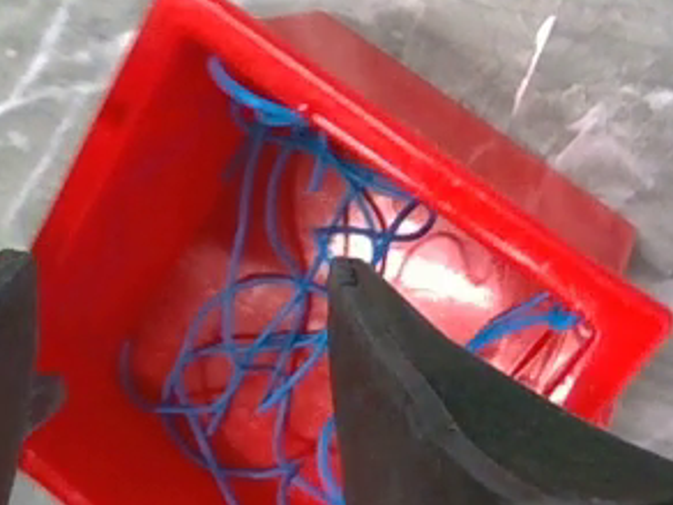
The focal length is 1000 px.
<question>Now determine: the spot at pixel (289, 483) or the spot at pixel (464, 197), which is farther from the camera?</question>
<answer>spot at pixel (289, 483)</answer>
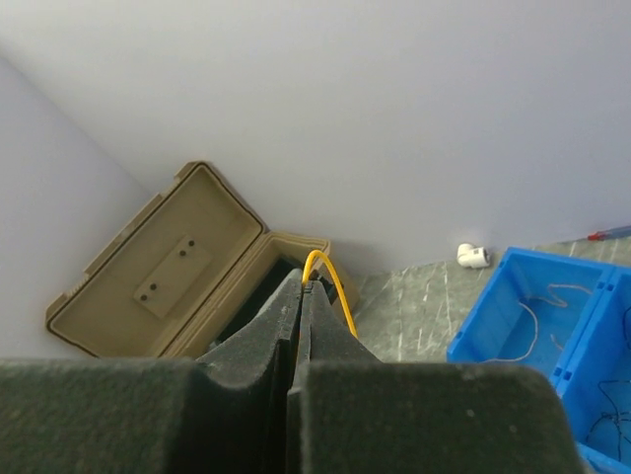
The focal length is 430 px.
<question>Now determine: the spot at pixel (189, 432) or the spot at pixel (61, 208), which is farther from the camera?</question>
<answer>spot at pixel (61, 208)</answer>
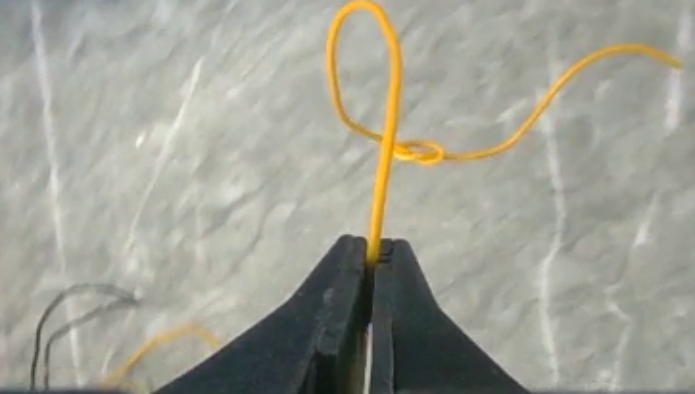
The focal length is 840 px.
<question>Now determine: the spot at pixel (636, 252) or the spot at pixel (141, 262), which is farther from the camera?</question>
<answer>spot at pixel (141, 262)</answer>
